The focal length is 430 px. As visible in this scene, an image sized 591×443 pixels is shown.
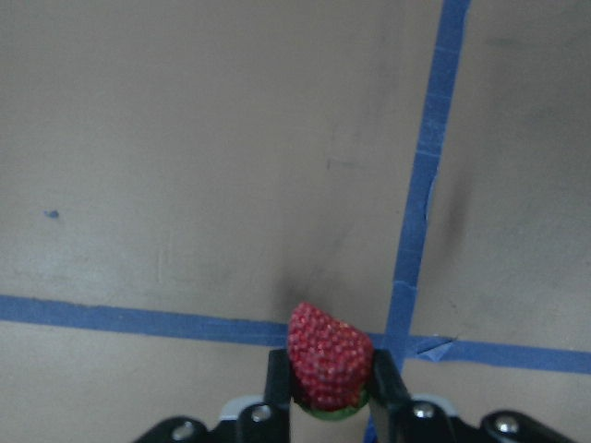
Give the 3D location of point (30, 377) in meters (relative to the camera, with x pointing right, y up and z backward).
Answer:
(-0.101, -0.058, -0.161)

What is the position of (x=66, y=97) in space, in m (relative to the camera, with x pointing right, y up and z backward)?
(-0.078, 0.043, -0.146)

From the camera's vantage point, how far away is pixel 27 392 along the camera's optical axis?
16.2 cm

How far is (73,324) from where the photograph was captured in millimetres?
159

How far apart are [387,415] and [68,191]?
12.8 cm

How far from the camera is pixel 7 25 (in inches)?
5.52

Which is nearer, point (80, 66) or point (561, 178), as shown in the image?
point (80, 66)

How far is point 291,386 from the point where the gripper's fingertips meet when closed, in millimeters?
23

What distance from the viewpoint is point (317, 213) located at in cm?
15.9

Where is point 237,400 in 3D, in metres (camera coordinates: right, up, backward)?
(-0.022, -0.068, -0.163)

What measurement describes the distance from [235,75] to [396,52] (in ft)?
0.188

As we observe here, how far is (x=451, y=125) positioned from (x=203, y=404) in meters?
0.143

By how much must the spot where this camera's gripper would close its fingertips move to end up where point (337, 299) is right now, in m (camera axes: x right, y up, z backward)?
(0.004, 0.028, -0.005)

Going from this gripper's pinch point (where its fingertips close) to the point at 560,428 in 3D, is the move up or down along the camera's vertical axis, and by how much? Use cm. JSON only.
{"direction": "down", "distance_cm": 3.1}

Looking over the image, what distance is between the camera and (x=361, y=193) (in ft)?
0.523

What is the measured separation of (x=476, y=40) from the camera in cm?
15.3

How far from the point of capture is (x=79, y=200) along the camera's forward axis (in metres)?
0.152

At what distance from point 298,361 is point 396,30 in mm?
119

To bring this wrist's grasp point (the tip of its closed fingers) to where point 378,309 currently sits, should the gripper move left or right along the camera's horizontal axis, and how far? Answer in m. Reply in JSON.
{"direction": "right", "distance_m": 0.020}

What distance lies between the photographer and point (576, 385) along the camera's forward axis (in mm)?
181

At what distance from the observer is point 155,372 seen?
165 mm

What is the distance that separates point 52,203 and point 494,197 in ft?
0.534

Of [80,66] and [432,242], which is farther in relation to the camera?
[432,242]

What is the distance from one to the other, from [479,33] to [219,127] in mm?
99
